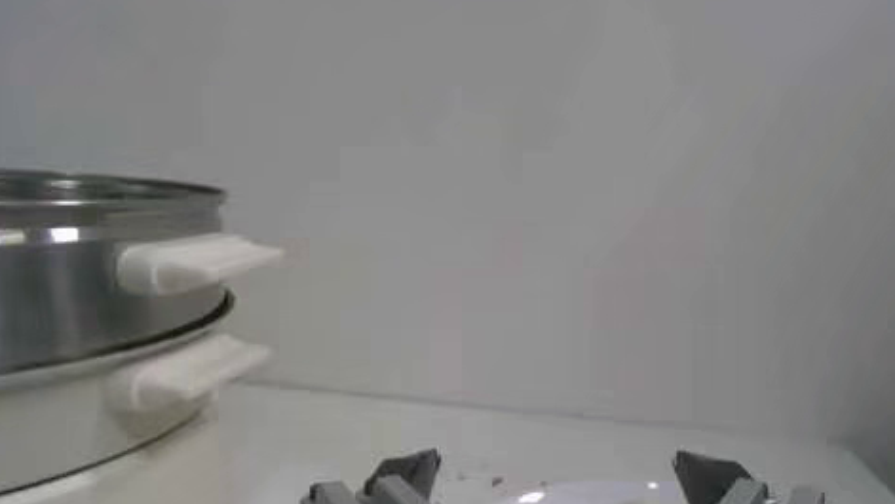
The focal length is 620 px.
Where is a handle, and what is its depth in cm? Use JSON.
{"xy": [173, 267], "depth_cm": 29.6}
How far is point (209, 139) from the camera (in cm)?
62.2
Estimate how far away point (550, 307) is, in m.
0.62
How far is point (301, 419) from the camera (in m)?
0.60
